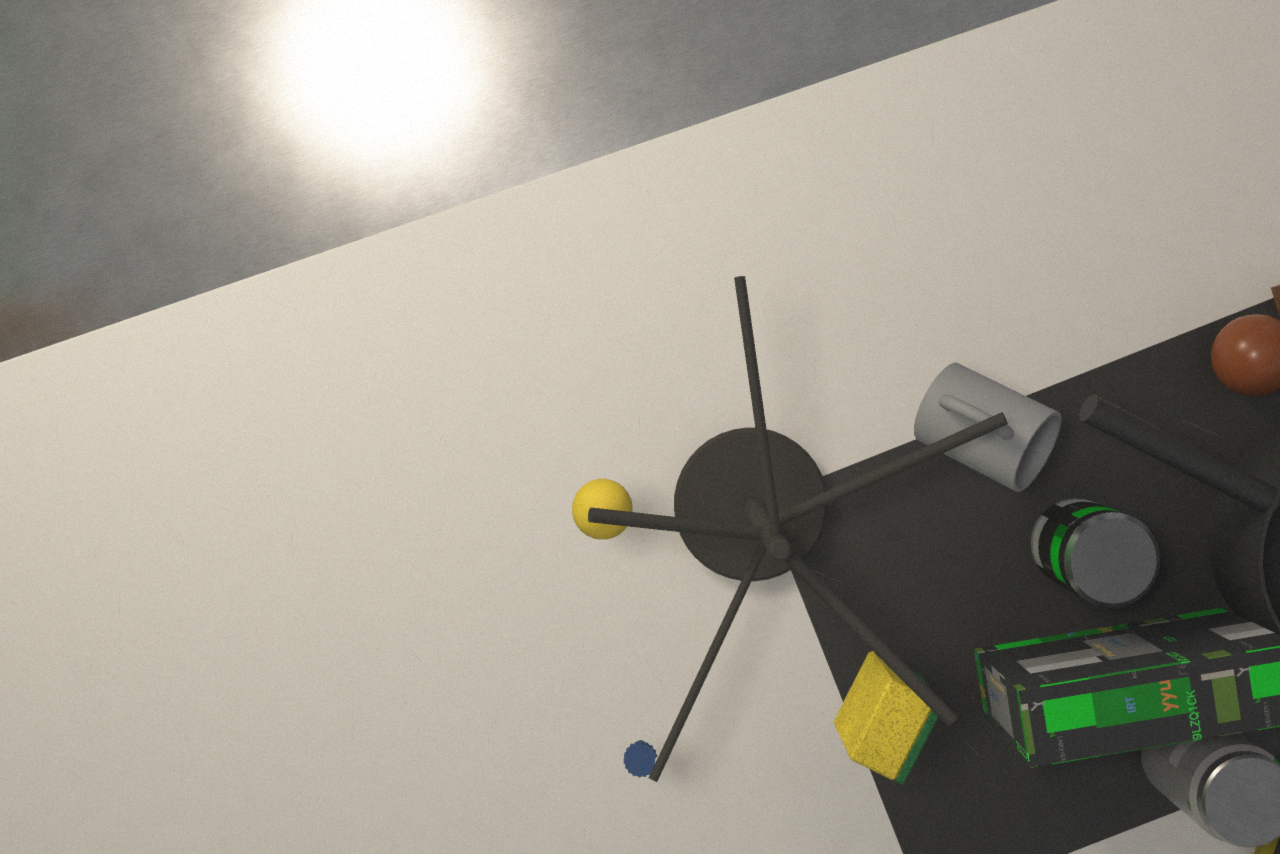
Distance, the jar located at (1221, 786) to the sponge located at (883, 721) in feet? Roughly 1.0 feet in a straight line.
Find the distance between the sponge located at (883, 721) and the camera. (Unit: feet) Around 3.4 feet.
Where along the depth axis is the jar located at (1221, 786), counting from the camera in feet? About 3.8 feet from the camera.
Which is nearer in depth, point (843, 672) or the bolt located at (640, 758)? Should be the bolt located at (640, 758).
